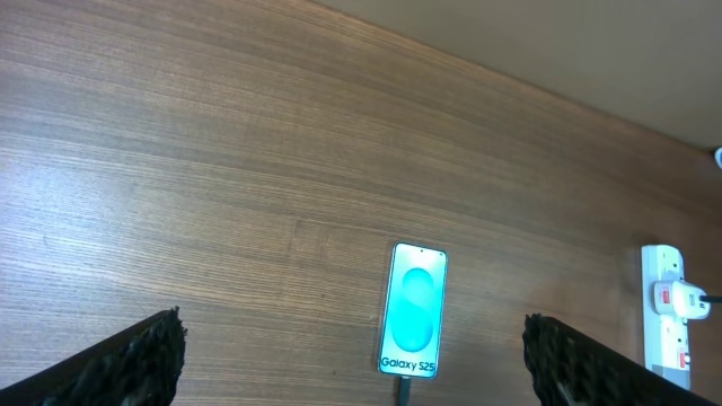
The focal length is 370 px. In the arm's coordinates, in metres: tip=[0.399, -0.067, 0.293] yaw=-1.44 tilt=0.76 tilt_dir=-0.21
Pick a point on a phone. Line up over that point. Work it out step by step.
Phone: pixel (417, 277)
Where the gripper would land: (271, 304)
Error right in the image ≈ 0.166 m
Error up in the image ≈ 0.032 m
Image right, in the arm's axes = (cos(yaw), sin(yaw)) = (cos(-1.44), sin(-1.44)) = (0.130, -0.991)
Image up, in the arm's axes = (-sin(yaw), cos(yaw)) = (0.991, 0.130)
Move = error right × image right + error up × image up = 0.166 × (0.130, -0.991) + 0.032 × (0.991, 0.130) = (0.053, -0.160) m
New position = tip + move = (0.399, -0.067) + (0.053, -0.160) = (0.452, -0.227) m
Distance to move = √(0.053² + (-0.160)²) = 0.169 m
Already lined up (within 0.02 m)? 0.169 ≥ 0.02, so no
